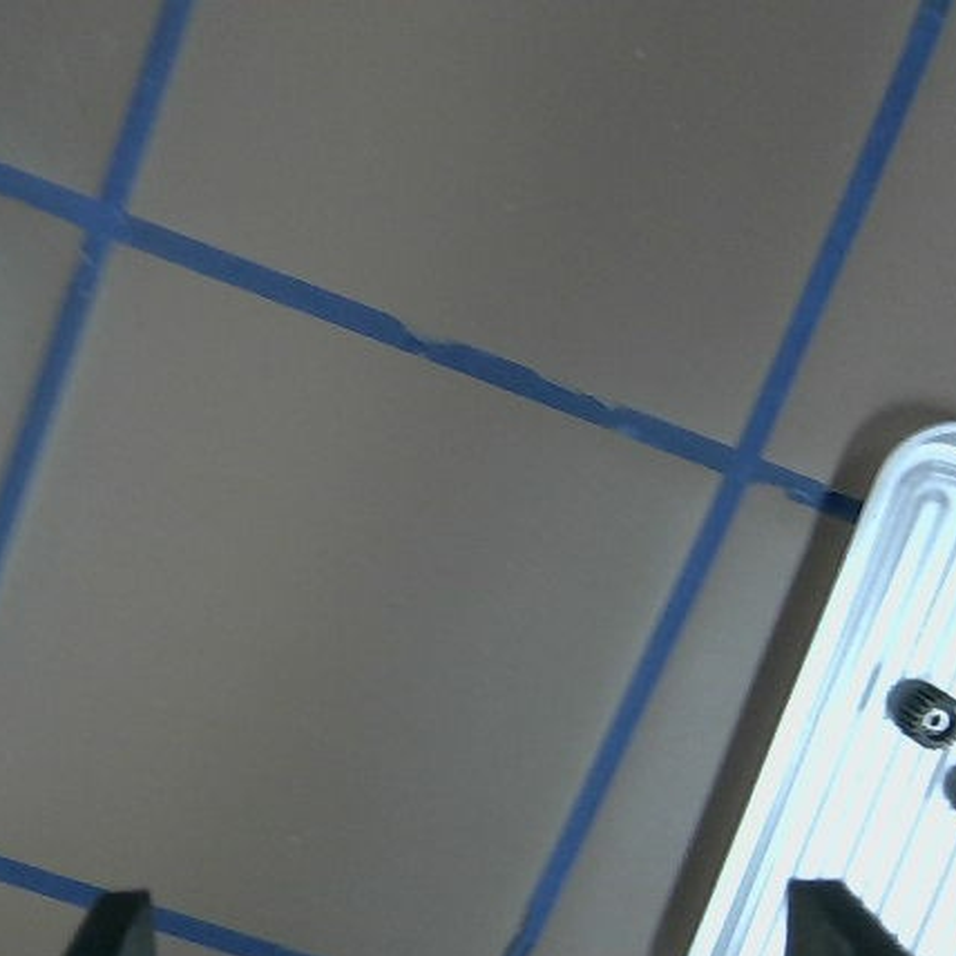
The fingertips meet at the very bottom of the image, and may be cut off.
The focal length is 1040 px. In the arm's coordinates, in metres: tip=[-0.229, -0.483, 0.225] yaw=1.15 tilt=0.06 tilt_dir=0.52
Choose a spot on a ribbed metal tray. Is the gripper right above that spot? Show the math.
Ribbed metal tray: pixel (829, 805)
Where the gripper would land: (395, 613)
Gap right in the picture ≈ 0.165 m
Gap up in the picture ≈ -0.080 m
Picture right, in the arm's axes = (cos(yaw), sin(yaw)) = (cos(1.15), sin(1.15)) = (0.408, 0.913)
Picture up, in the arm's axes = (-sin(yaw), cos(yaw)) = (-0.913, 0.408)
Move = gap right * picture right + gap up * picture up = 0.165 * (0.408, 0.913) + (-0.080) * (-0.913, 0.408) = (0.140, 0.118) m
New position = tip + move = (-0.229, -0.483) + (0.140, 0.118) = (-0.089, -0.365) m
Length of the move = sqrt(0.140^2 + 0.118^2) = 0.183 m
Lined up (within 0.02 m)? 0.183 >= 0.02, so no
